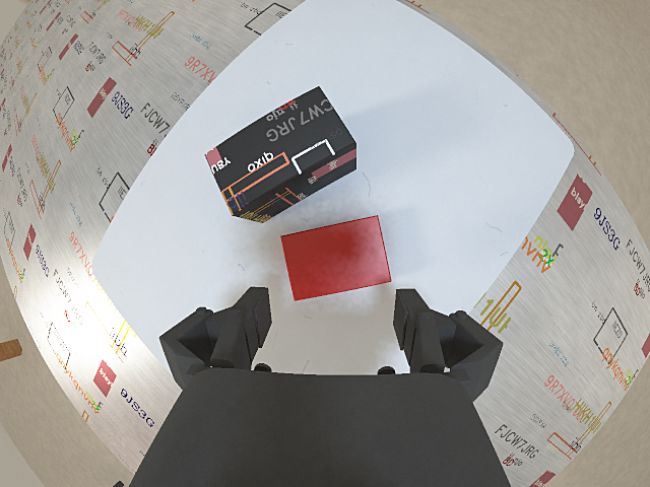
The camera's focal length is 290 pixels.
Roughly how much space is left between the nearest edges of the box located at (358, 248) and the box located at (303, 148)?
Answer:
1.8 centimetres
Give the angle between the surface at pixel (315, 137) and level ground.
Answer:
0 deg
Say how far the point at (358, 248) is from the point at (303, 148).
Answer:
7.4 centimetres
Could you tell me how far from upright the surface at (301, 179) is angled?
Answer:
1 deg
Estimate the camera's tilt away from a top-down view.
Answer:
6 deg
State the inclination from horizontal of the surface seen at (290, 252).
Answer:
1 deg
